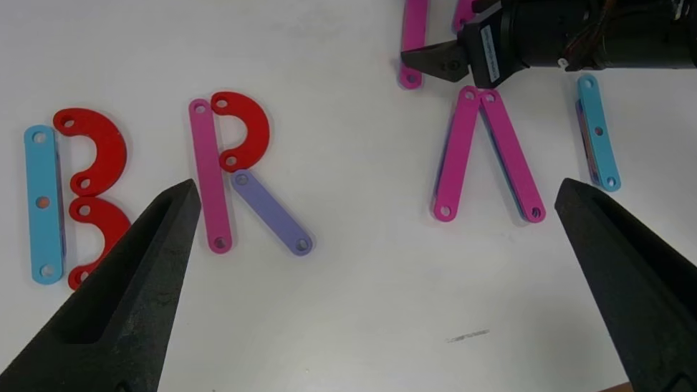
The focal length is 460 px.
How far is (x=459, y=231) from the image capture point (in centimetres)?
40.4

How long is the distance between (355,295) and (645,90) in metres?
0.373

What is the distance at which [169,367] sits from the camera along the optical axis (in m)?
0.335

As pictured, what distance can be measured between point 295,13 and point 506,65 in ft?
0.643

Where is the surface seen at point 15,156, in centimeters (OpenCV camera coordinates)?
(-25.6, -3.0, 35.3)

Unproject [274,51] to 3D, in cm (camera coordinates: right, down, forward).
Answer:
(-6.6, -12.9, 41.6)

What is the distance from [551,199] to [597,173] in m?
0.053

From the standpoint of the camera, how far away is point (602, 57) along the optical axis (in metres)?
0.306

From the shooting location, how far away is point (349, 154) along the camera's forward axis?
404 millimetres

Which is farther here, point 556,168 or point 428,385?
point 556,168

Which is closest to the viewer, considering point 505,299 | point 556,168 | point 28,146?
point 28,146

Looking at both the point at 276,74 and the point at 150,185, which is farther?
the point at 276,74

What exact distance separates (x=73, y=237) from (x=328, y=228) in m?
0.195

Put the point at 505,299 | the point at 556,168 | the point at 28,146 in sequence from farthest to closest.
the point at 556,168
the point at 505,299
the point at 28,146

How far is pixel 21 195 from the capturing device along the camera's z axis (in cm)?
34.7

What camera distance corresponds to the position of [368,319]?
37.0cm

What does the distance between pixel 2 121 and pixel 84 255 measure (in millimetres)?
126

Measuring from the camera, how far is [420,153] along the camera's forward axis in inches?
16.38

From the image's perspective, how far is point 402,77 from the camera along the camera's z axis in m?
0.427

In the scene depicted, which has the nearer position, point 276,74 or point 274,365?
point 274,365

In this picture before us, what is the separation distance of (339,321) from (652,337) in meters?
0.296

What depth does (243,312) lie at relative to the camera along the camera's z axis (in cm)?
35.4

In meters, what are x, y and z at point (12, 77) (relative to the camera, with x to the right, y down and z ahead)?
(-0.268, -0.094, 0.369)
